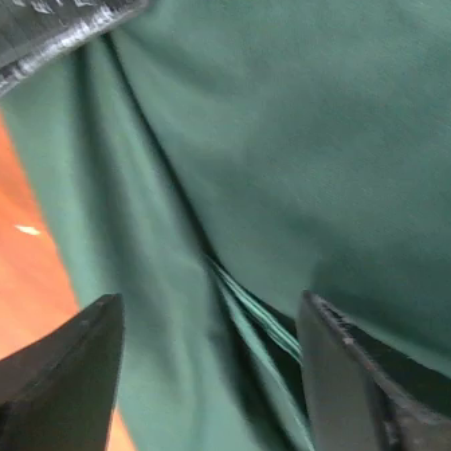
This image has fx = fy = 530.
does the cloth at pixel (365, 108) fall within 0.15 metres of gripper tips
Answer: yes
